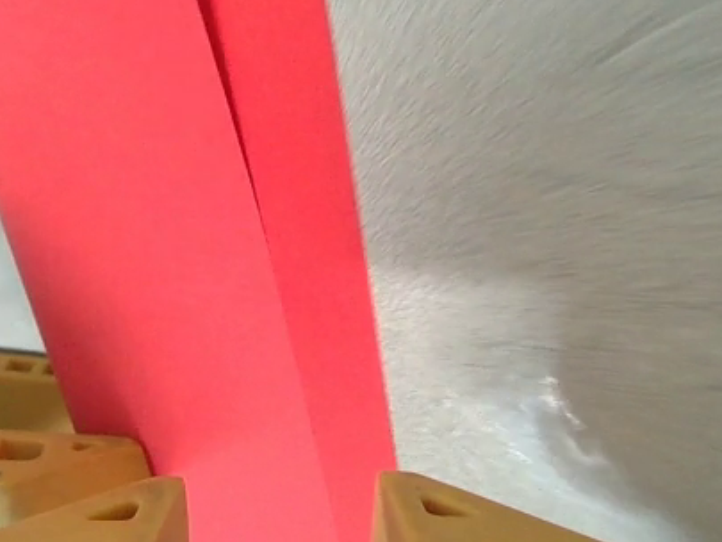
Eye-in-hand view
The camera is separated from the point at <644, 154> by 78 millimeters.
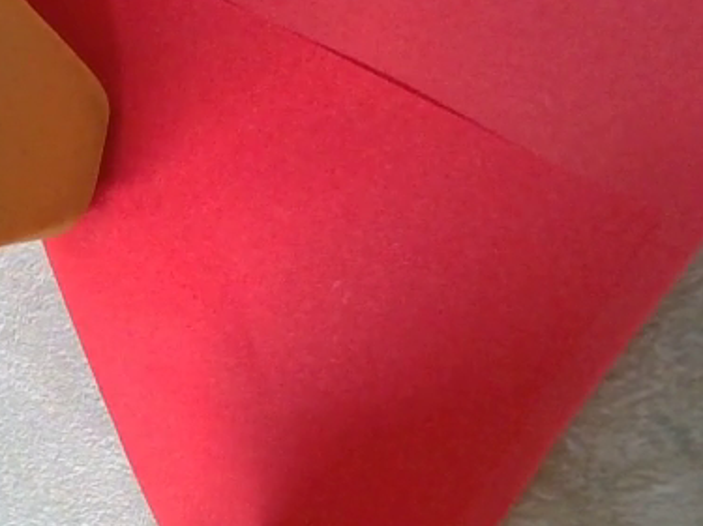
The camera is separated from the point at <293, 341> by 78 millimeters.
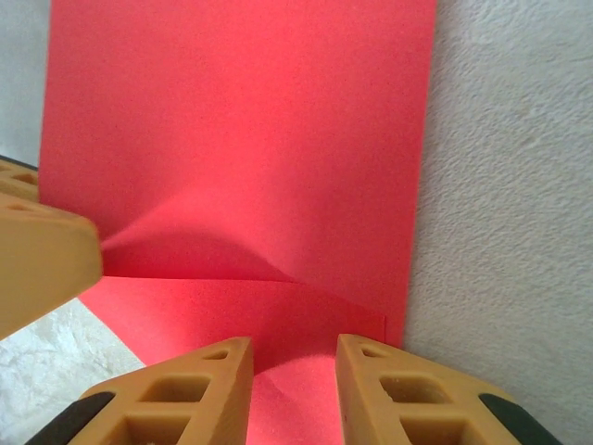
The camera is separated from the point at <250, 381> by 92 millimeters.
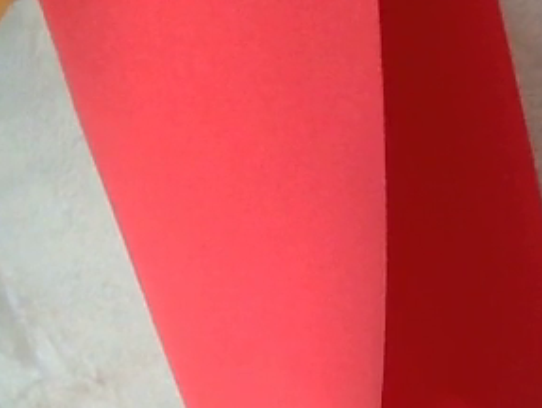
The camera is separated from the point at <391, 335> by 102 millimeters.
